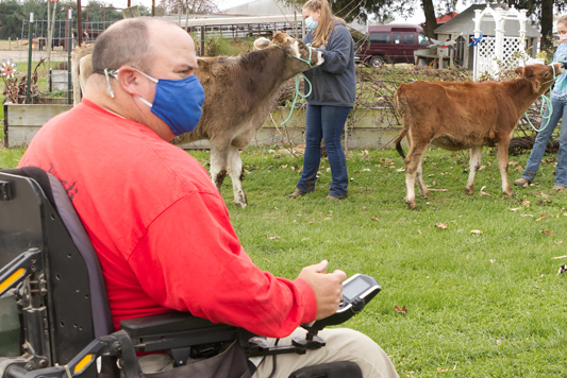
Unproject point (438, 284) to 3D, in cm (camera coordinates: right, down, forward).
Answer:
(118, 73, 543)

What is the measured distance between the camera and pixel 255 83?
828 cm

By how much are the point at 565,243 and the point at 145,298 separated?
5249 mm

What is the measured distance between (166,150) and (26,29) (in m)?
45.6

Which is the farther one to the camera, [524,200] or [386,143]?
[386,143]

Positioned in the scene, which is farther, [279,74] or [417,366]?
[279,74]

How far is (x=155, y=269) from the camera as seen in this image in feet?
6.74

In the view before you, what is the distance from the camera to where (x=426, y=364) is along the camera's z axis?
4169 millimetres

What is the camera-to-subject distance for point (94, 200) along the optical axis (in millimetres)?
2059

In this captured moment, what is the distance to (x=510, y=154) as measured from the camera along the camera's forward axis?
1131 centimetres

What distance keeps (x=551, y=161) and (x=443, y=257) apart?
5.49 meters

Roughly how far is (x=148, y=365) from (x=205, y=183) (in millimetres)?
560

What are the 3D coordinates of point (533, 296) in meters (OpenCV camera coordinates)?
(1.82, 0.79, 5.15)

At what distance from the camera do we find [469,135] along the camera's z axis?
8.46 meters

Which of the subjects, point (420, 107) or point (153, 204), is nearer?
point (153, 204)

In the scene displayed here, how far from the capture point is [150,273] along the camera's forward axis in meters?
2.07

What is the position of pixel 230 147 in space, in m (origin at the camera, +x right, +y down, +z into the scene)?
(-0.62, -0.49, 8.39)

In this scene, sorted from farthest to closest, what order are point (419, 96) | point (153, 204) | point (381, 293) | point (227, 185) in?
point (227, 185), point (419, 96), point (381, 293), point (153, 204)

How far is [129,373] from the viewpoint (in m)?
1.96

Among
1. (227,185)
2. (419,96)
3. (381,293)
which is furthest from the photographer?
(227,185)

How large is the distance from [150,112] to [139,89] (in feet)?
0.27

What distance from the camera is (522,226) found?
7103mm

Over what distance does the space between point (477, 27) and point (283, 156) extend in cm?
1216
